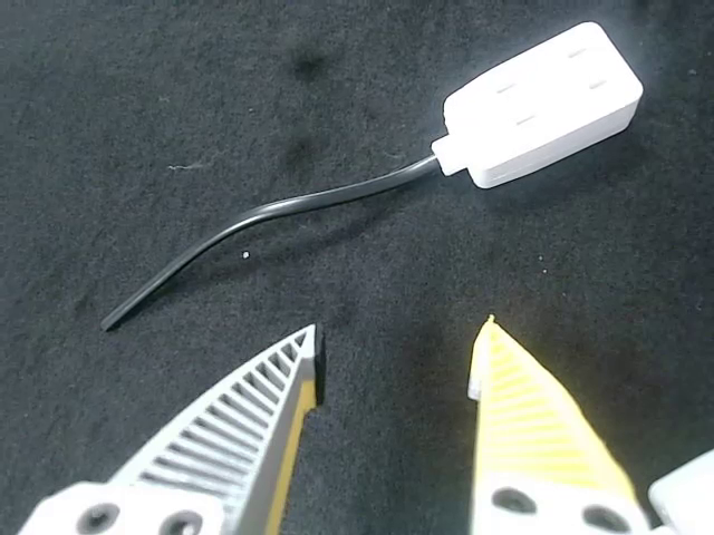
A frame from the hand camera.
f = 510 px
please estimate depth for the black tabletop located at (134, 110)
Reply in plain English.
It's 20.9 cm away.

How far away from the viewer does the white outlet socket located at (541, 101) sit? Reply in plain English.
The camera is 14.6 cm from the white outlet socket located at (541, 101).

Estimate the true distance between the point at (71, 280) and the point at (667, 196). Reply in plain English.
Roughly 20.5 cm.

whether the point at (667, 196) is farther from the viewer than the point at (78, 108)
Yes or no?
No

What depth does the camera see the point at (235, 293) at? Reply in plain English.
It's 17.6 cm away.

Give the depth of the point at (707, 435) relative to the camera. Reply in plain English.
13.2 cm, roughly.

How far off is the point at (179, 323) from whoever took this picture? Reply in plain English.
I'd say 17.8 cm.

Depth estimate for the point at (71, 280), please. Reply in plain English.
19.4 cm, roughly.

